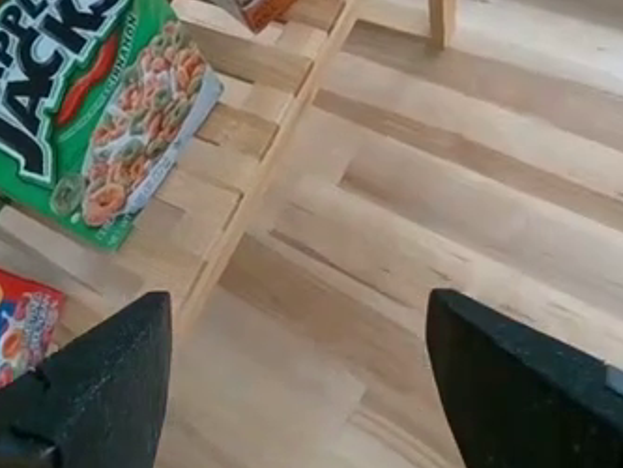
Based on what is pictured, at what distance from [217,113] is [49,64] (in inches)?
2.98

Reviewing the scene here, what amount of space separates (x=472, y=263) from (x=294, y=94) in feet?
0.596

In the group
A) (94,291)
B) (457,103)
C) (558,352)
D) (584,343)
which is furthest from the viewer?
(457,103)

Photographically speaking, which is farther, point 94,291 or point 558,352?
point 94,291

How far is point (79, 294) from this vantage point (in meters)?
0.207

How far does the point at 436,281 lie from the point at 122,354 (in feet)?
0.967

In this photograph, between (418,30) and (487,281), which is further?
(418,30)

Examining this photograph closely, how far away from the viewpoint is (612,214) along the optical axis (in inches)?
13.72

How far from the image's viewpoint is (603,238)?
13.60 inches

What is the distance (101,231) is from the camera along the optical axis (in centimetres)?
19.6

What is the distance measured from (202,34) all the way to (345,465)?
23.6 centimetres

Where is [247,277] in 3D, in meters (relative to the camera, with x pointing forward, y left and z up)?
(0.379, 0.041, -0.027)

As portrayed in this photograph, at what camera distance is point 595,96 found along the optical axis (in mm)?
369

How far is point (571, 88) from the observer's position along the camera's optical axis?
374 mm

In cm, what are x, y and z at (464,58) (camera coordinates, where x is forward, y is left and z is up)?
(39.4, -9.6, 11.2)

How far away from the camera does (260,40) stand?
0.734 feet

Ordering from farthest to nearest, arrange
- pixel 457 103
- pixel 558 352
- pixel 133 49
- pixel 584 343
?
pixel 457 103 > pixel 584 343 > pixel 133 49 > pixel 558 352

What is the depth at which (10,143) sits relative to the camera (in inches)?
5.88

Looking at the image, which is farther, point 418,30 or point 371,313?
point 418,30

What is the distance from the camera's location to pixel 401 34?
407 mm

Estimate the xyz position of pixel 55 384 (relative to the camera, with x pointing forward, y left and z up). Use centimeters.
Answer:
(6.8, 3.0, -1.7)

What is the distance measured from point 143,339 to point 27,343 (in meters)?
0.127

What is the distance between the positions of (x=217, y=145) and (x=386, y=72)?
21.9 centimetres
